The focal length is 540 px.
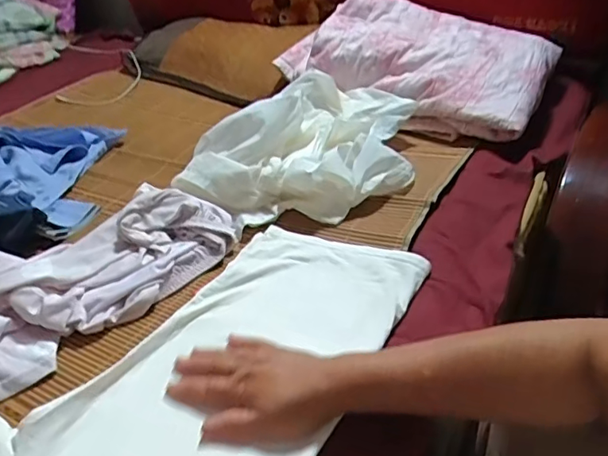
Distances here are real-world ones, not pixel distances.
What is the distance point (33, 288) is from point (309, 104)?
1.714 ft

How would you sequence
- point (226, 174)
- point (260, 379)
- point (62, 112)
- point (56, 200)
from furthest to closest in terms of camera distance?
1. point (62, 112)
2. point (56, 200)
3. point (226, 174)
4. point (260, 379)

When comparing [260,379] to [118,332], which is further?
[118,332]

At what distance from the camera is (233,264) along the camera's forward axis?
0.689 metres

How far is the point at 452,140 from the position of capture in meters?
0.902

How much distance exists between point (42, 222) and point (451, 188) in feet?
1.916

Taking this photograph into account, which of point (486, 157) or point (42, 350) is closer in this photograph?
point (42, 350)

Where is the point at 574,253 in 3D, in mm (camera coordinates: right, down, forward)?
(296, 27, 602)

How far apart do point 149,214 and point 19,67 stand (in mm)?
1002

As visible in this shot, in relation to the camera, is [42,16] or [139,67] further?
[42,16]

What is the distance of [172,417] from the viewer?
20.41 inches

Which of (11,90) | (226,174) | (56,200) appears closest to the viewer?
(226,174)

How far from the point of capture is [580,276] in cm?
59.9

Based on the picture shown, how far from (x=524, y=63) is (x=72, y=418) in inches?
31.82

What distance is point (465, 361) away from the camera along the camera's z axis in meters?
0.444

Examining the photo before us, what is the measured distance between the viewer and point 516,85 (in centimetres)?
86.0

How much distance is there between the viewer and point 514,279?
0.638m

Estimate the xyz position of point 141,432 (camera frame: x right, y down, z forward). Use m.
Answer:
(-0.152, 0.191, 0.506)

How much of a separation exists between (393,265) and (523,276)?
146 millimetres

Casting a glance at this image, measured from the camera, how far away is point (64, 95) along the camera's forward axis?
1.246m

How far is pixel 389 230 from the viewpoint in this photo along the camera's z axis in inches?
28.53

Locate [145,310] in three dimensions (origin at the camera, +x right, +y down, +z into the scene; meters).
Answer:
(-0.189, 0.098, 0.642)

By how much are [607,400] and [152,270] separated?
0.490 m
